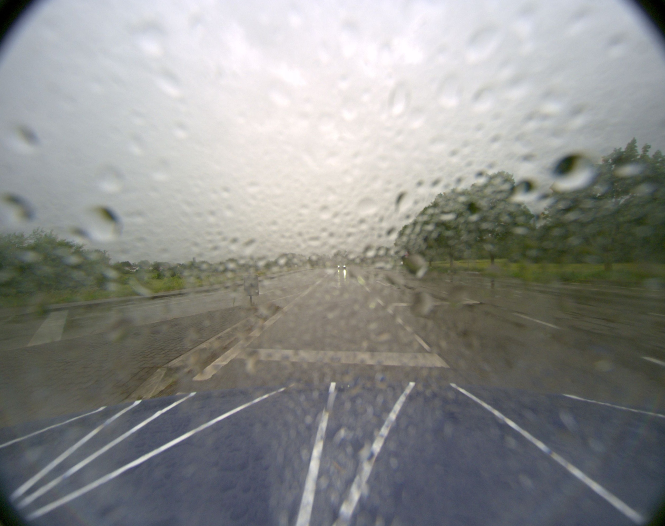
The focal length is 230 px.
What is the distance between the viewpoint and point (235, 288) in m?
19.9

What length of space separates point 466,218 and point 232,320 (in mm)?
26413

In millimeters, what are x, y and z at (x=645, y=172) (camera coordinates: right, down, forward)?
(20051, -5985, 15041)

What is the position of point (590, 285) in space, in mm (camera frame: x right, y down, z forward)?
(15536, 1195, 14126)

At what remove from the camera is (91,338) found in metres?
6.18

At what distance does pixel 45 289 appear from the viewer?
17038 mm

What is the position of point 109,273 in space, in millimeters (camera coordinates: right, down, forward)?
(-21230, 774, 22128)

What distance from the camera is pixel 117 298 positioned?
1440 centimetres

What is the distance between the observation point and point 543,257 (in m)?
55.0

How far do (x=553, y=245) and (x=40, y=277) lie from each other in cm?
7961

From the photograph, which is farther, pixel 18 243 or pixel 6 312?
pixel 18 243

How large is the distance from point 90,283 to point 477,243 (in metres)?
41.9

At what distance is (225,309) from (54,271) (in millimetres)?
17246

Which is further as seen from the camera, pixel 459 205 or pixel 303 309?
pixel 459 205

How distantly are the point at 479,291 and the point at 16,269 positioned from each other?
34.2 m

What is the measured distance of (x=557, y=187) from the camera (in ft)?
62.2

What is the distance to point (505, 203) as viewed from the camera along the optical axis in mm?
23151

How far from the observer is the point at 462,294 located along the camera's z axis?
35.3 ft

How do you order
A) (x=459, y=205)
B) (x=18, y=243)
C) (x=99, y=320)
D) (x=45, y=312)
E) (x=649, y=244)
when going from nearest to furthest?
(x=99, y=320) → (x=45, y=312) → (x=18, y=243) → (x=459, y=205) → (x=649, y=244)

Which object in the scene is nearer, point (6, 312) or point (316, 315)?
point (316, 315)

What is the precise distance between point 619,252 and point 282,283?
182ft

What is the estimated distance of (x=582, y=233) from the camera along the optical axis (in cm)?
1878

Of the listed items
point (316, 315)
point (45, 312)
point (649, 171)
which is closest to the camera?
point (316, 315)
